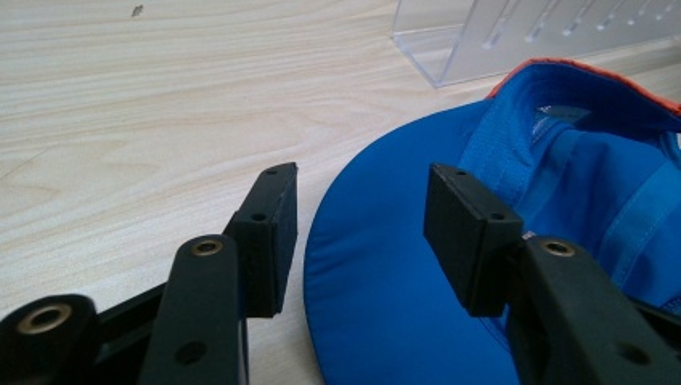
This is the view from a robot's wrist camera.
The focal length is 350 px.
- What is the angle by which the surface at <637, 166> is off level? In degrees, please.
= 21
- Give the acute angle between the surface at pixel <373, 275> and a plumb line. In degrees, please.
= 61
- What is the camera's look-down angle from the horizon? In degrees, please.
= 54
